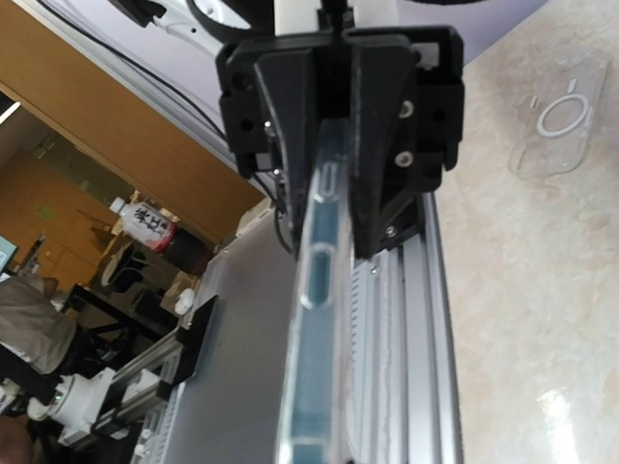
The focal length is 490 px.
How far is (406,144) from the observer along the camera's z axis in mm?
186

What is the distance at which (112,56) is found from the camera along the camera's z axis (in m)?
0.72

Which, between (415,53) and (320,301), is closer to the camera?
(320,301)

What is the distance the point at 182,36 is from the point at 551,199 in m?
0.39

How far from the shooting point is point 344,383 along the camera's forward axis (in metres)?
0.08

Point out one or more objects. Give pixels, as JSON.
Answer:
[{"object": "clear case", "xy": [559, 118]}]

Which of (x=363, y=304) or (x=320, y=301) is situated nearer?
(x=320, y=301)

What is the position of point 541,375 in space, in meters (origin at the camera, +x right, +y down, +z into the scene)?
(0.158, 0.096, 0.304)

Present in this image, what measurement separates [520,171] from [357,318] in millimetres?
217

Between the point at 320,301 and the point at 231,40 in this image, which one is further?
the point at 231,40

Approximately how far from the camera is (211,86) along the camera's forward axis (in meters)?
0.76

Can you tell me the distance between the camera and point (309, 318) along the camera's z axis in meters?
0.09

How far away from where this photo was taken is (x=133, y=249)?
3.28 m

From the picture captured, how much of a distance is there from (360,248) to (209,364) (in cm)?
62.6

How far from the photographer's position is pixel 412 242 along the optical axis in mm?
512

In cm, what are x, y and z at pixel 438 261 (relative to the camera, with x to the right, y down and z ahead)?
(12.7, 2.8, 46.1)

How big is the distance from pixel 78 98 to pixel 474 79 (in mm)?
1332

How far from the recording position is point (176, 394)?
2.418 ft
